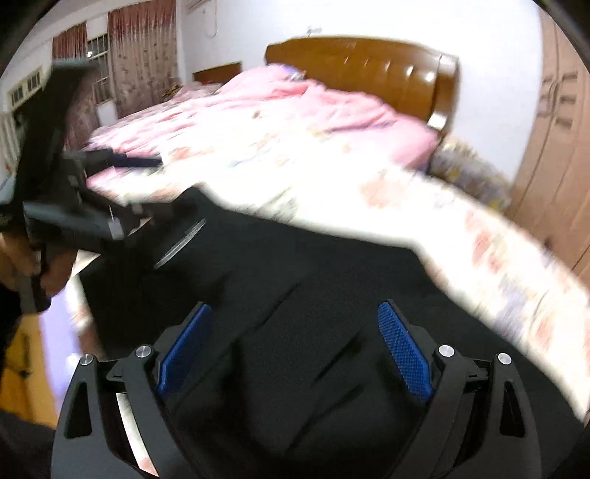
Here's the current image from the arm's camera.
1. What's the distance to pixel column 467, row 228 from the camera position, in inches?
It's 10.8 inches away.
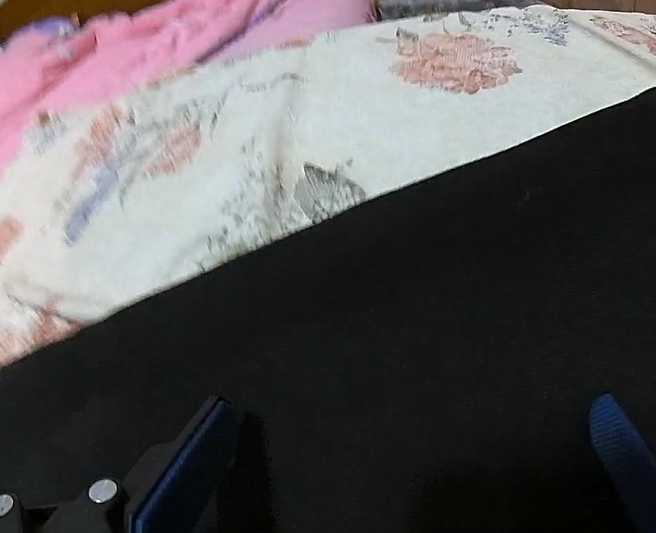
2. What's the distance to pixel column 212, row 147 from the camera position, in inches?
It's 10.3 inches away.
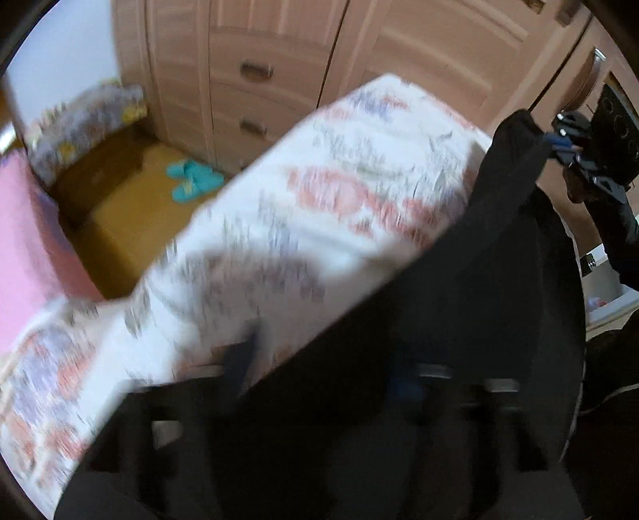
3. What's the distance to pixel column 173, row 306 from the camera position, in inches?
It's 5.3 inches away.
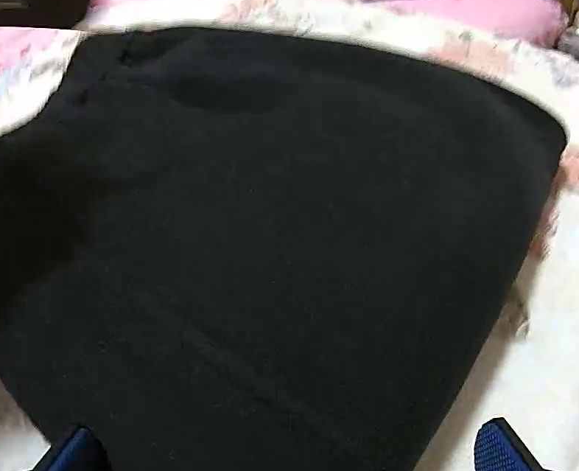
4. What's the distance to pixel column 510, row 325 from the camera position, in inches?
It's 6.9 inches away.
